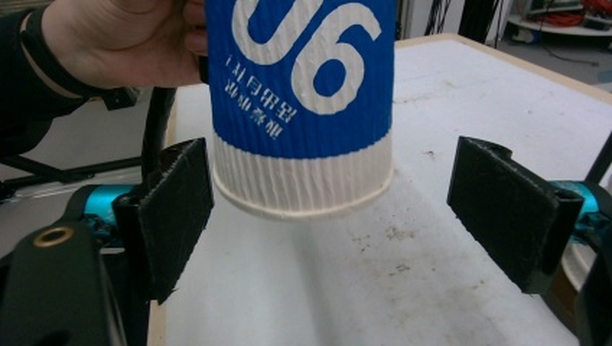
Please determine how far apart pixel (x=373, y=30) and pixel (x=287, y=329) are. I need it in mm. Number only.
175
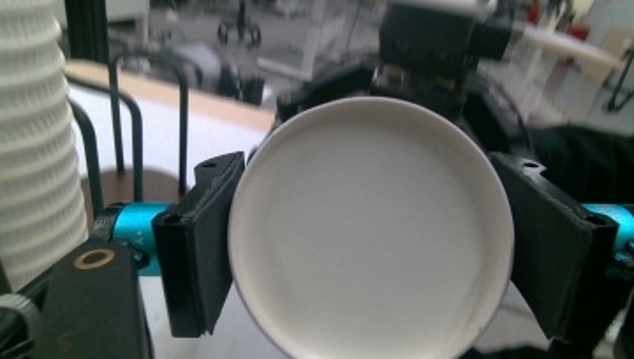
Please determine how far apart pixel (x=74, y=229) and pixel (x=228, y=224) are. I need it in mm. Number only.
190
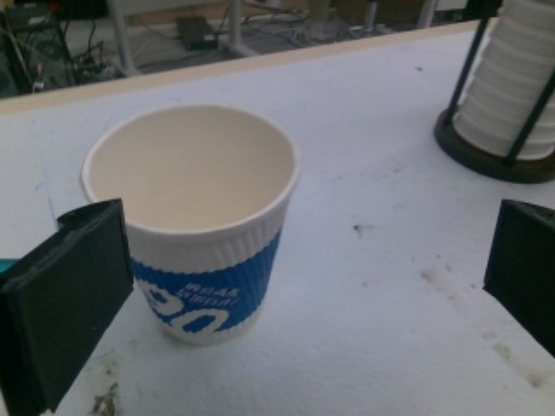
Please determine how far apart pixel (x=458, y=139) and pixel (x=463, y=170) are. I need it in mm. Number only.
29
